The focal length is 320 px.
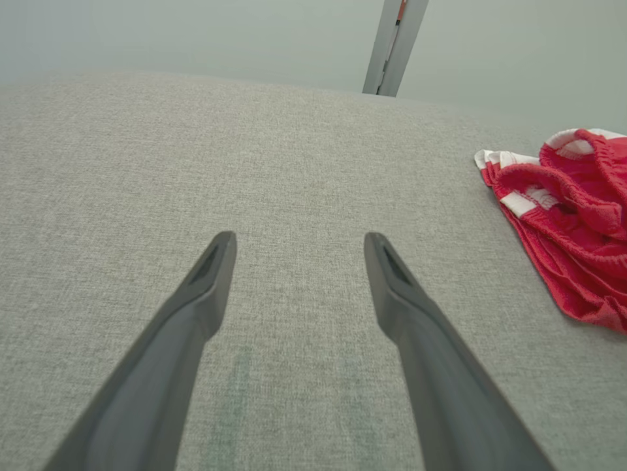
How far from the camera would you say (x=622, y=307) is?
17.6 centimetres

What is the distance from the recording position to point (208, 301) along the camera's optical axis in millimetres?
78

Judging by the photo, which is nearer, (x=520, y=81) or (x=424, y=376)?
(x=424, y=376)

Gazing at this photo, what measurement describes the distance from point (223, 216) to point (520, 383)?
0.601ft

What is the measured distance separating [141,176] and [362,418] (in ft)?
0.652

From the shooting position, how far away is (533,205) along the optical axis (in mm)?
229

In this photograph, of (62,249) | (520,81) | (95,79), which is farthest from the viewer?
(520,81)

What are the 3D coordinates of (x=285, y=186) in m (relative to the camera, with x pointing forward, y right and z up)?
(0.225, -0.020, 0.035)

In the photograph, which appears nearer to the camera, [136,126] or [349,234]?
[349,234]

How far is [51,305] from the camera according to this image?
0.146 meters

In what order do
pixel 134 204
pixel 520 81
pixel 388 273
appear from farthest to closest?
pixel 520 81 → pixel 134 204 → pixel 388 273

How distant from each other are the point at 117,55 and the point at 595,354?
30.71 inches

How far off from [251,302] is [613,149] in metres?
0.268

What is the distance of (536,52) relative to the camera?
2.106 ft

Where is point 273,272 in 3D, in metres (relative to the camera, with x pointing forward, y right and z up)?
(0.178, -0.022, -0.021)

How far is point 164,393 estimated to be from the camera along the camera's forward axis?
61mm

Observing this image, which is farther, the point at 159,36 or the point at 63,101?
the point at 159,36

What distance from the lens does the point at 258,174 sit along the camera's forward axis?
23.0 centimetres

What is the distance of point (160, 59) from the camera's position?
23.11 inches

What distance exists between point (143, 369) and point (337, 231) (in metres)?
0.156

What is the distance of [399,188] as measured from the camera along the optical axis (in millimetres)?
243

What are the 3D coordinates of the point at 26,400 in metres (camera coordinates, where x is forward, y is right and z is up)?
(0.122, -0.119, -0.069)

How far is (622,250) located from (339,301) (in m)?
0.172
